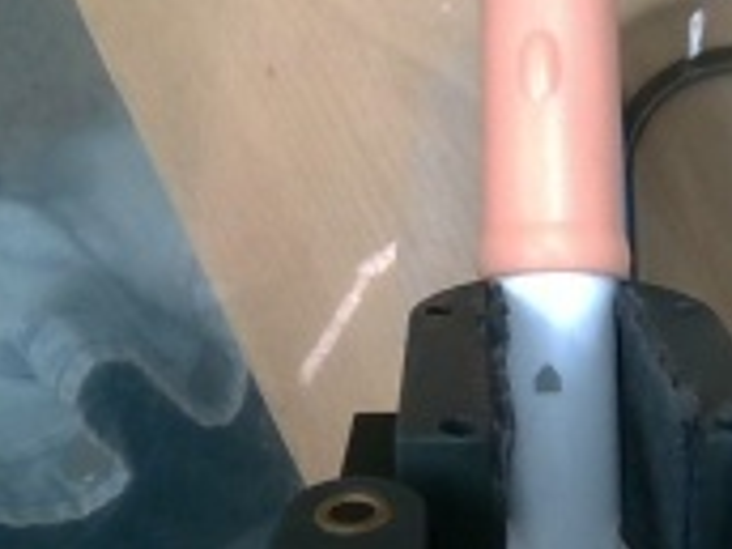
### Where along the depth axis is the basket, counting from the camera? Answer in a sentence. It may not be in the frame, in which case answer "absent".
absent

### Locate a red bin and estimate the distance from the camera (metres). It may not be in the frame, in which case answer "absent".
absent

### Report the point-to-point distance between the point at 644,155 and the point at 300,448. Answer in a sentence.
Taking depth into account, the point at 644,155 and the point at 300,448 are 0.083 m apart.

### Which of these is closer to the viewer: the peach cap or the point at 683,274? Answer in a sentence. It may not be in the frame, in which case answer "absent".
In the comparison between the peach cap and the point at 683,274, the closer to the camera is the peach cap.

